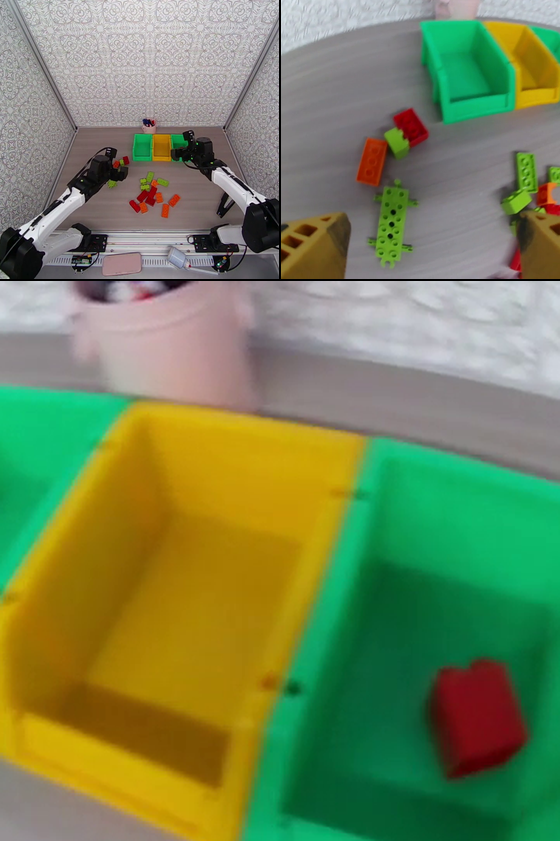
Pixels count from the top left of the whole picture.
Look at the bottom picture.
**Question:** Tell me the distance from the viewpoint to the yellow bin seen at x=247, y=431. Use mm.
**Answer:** Looks like 293 millimeters.

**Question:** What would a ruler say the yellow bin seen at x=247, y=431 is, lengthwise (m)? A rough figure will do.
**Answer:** It's 0.18 meters long.

